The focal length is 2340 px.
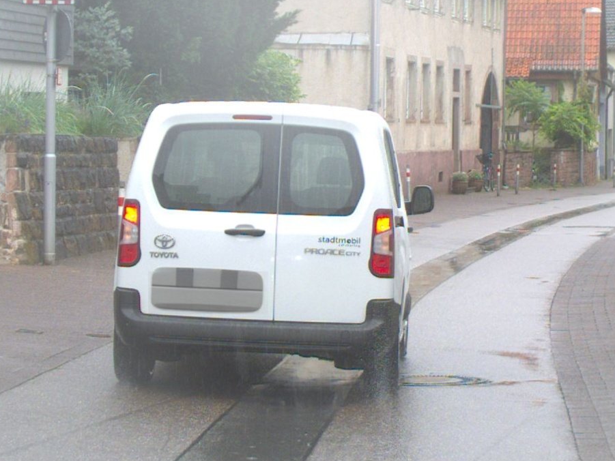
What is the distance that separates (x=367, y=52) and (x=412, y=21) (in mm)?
2829

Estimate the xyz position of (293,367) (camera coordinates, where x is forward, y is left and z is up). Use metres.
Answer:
(13.77, 0.09, -0.80)

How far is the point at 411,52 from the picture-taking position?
58.6 metres

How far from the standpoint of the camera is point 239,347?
13721 mm

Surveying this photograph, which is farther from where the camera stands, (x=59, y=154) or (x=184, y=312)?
(x=59, y=154)

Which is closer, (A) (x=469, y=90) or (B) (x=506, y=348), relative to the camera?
(B) (x=506, y=348)

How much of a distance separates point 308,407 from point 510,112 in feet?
195

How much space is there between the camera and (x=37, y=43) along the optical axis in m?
30.3

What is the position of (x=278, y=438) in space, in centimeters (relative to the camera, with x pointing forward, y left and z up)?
(1379, 17, -122)

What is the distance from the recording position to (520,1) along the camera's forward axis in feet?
247

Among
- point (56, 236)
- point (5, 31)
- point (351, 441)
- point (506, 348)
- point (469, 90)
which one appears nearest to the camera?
point (351, 441)

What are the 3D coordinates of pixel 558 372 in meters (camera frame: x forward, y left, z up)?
(17.02, -1.81, -1.01)

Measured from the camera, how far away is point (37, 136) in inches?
1027

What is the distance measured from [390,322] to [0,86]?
47.5 feet

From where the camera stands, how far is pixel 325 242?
13748mm

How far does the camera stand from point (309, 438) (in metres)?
13.8

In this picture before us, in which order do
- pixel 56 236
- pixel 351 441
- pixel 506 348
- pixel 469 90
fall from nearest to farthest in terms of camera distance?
pixel 351 441
pixel 506 348
pixel 56 236
pixel 469 90

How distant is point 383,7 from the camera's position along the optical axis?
55911 millimetres

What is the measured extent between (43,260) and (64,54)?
641 centimetres

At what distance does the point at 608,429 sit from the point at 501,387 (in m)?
2.54

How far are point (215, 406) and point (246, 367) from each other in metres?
0.30

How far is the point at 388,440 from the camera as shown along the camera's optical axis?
1364 cm
